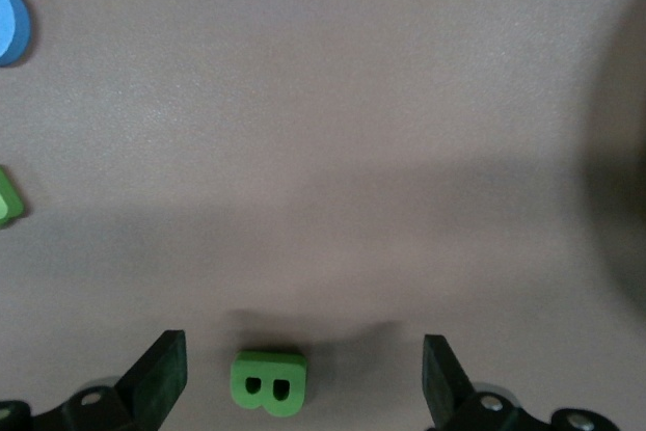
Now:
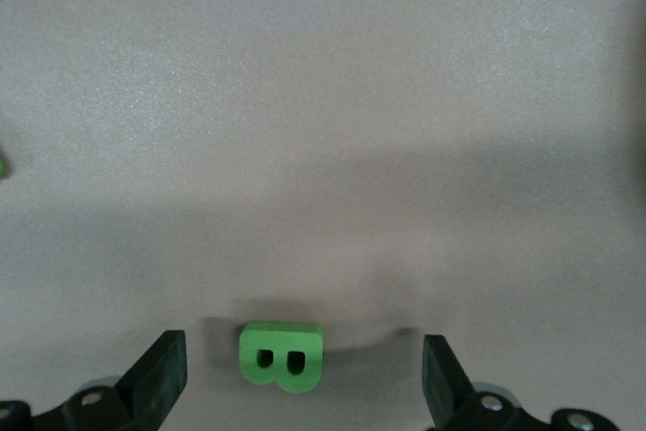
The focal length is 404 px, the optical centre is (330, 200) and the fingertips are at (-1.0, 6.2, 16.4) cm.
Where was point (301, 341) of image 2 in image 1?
[286, 370]
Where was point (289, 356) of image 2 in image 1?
[275, 384]
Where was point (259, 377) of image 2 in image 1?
[247, 402]
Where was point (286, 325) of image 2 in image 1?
[274, 354]
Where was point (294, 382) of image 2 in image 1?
[279, 407]
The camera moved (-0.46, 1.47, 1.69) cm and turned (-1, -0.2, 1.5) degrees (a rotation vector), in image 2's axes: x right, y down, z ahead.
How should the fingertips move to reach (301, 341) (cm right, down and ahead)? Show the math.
Match in image 1: (286, 370)
Lens distortion: small
With the camera's turn undone = (286, 370) rotated by (1, 0.2, -1.5) degrees = (292, 363)
Disparity in y = 363 − 341 = 22 px
Pixels from centre = 363 − 200 = 163 px
Depth = (focal length × move down − pixels from centre × move ahead) ÷ disparity = (404 × 1.47 − 163 × 1.69) ÷ 22 = (593.88 − 275.47) ÷ 22 = 318.41 ÷ 22 = 14.5 cm
Right of the camera = (x − centre x) × depth ÷ focal length = (301 − 330) × 14.5 ÷ 404 = -1.0 cm
Down from the camera = (y − centre y) × depth ÷ focal length = (341 − 200) × 14.5 ÷ 404 = 5.1 cm
Offset = (right, down, depth) − fingertips = (-1.0, 5.1, 14.5) − (-1.0, 6.2, 16.4) = (0.0, -1.1, -1.9) cm
If I closed now, would that point be between the fingertips? maybe
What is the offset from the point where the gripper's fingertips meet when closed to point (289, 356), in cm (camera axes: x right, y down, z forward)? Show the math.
Match in image 1: (275, 384)
Lens distortion: small
With the camera's turn undone = (275, 384) rotated by (1, 0.2, -1.5) degrees = (282, 377)
Disparity in y = 377 − 356 = 21 px
Pixels from centre = 377 − 200 = 177 px
Depth = (focal length × move down − pixels from centre × move ahead) ÷ disparity = (404 × 1.47 − 177 × 1.69) ÷ 21 = (593.88 − 299.13) ÷ 21 = 294.75 ÷ 21 = 14.0 cm
Right of the camera = (x − centre x) × depth ÷ focal length = (289 − 330) × 14.0 ÷ 404 = -1.4 cm
Down from the camera = (y − centre y) × depth ÷ focal length = (356 − 200) × 14.0 ÷ 404 = 5.4 cm
Offset = (right, down, depth) − fingertips = (-1.4, 5.4, 14.0) − (-1.0, 6.2, 16.4) = (-0.4, -0.8, -2.4) cm
If I closed now, would that point be between the fingertips? maybe
